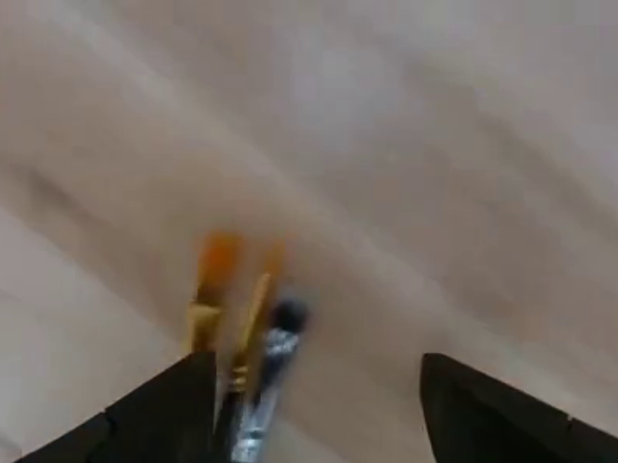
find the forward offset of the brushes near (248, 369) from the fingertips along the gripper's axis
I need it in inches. About 0.2 inches along the axis.
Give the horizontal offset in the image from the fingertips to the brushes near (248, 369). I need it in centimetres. 1.6 centimetres left, more or less.
